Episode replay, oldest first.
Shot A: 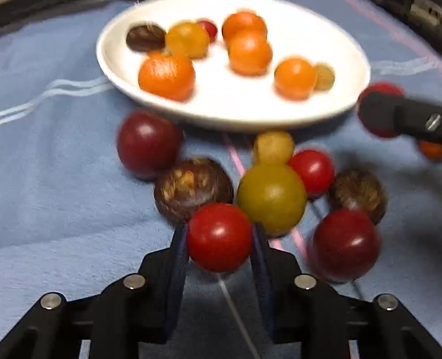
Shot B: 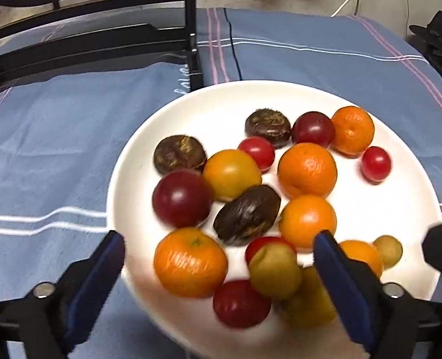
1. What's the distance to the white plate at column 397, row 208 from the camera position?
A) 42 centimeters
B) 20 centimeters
B)
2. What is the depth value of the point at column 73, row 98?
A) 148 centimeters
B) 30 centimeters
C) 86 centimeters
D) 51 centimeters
B)
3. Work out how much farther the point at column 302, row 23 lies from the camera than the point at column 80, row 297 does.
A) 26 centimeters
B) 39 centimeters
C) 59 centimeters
B)
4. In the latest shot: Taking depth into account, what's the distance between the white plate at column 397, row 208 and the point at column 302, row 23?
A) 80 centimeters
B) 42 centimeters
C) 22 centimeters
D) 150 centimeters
B)
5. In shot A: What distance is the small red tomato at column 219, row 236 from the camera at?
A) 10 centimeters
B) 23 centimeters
A)
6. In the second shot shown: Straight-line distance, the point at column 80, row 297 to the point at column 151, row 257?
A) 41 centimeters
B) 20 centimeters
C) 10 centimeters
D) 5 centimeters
C)
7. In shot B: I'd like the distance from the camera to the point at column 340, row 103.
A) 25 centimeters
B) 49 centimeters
A)
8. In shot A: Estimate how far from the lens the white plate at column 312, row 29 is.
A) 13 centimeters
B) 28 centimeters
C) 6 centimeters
B)
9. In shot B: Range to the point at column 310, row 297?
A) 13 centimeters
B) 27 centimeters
A)
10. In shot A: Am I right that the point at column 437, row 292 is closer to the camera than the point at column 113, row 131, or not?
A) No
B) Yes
B)
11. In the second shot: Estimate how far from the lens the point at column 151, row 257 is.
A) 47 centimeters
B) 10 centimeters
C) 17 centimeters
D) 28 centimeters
C)
